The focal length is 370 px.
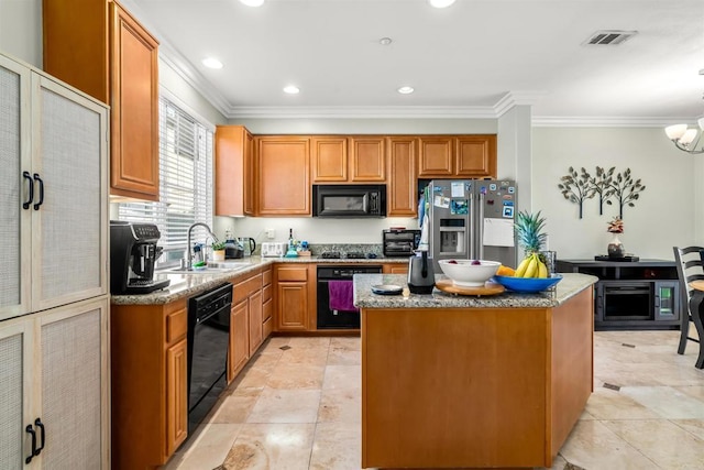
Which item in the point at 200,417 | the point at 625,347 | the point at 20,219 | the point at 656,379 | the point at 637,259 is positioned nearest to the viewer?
the point at 20,219

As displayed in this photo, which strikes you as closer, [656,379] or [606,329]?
[656,379]

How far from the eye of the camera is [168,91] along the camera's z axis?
10.1 ft

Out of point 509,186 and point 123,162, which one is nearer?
point 123,162

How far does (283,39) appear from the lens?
286cm

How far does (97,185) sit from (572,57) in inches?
143

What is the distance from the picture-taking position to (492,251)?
4.07 m

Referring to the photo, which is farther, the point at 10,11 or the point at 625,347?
the point at 625,347

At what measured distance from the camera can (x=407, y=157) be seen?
452 centimetres

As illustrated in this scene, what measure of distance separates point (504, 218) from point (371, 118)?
1956 millimetres

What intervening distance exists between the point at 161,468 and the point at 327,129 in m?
3.70

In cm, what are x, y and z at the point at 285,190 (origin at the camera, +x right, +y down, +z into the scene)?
(-81, -53, 450)

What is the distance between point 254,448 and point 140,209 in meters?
1.83

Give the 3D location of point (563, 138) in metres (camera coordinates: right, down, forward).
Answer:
(2.83, -1.29, 4.98)

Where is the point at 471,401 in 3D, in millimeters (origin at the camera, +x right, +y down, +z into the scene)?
(563, 784, 1756)

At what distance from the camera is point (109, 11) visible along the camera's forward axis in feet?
5.84

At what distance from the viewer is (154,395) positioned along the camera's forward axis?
5.81 ft

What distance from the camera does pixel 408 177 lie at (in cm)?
451

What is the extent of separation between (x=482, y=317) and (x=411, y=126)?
10.8 feet

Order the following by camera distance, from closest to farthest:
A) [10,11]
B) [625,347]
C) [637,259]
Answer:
[10,11] → [625,347] → [637,259]

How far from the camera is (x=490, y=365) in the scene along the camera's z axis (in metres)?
1.76

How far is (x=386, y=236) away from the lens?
14.9ft

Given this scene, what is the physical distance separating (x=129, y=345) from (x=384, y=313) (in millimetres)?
1225
